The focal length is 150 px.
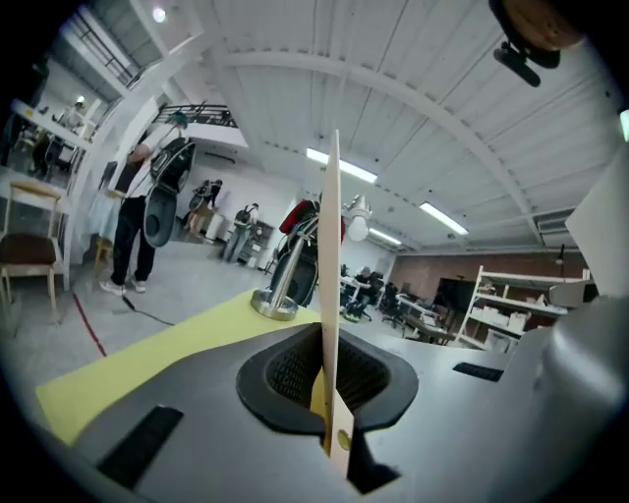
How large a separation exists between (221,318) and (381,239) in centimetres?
564.8

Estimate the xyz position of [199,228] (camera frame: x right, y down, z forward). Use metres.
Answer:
(-3.312, -0.632, 3.405)

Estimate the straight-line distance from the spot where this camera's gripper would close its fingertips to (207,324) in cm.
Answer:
28.5

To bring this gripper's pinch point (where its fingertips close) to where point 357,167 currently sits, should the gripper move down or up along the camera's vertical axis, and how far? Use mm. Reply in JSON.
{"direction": "up", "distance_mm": 1384}

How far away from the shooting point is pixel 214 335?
226mm

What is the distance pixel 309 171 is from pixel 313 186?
734 millimetres

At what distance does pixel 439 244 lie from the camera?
13.558 feet

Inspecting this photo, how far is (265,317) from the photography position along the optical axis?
37.4 centimetres

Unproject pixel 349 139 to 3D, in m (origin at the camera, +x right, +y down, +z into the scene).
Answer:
(0.487, -1.815, 2.057)

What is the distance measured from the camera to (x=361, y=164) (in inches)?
100.01

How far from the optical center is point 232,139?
9.113ft

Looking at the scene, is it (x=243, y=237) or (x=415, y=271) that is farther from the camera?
(x=415, y=271)

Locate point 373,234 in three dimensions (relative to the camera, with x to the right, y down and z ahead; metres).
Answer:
(2.002, -0.625, 5.240)

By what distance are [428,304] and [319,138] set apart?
198.41 inches

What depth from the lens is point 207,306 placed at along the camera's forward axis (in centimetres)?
147.7

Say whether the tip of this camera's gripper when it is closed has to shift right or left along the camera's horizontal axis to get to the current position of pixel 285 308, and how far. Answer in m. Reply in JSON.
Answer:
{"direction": "left", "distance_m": 0.110}

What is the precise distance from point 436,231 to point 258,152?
5.09m

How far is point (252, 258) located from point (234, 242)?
0.62 m

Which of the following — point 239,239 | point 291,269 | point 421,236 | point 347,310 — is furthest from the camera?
point 421,236

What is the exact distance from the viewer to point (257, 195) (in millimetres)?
3941

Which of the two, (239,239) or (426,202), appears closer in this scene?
(426,202)

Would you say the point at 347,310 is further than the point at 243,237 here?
No

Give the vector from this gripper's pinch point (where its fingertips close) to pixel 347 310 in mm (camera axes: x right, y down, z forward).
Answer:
(585, 1212, 2872)

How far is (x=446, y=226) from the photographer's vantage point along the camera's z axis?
3.05 m

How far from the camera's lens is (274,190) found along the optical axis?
4035 millimetres

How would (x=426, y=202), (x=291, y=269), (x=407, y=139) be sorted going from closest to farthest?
(x=291, y=269) → (x=407, y=139) → (x=426, y=202)

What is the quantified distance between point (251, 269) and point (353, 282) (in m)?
2.60
